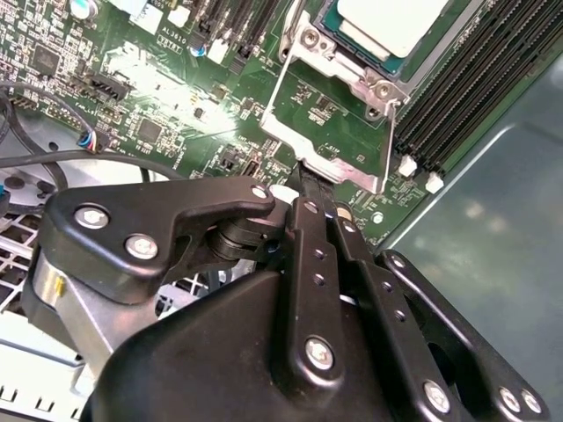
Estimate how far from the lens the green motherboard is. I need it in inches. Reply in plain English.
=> I'd say 7.1in.
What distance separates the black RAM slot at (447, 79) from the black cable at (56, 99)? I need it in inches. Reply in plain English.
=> roughly 8.0in
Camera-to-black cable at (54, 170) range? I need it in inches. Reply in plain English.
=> It's 7.5in away.
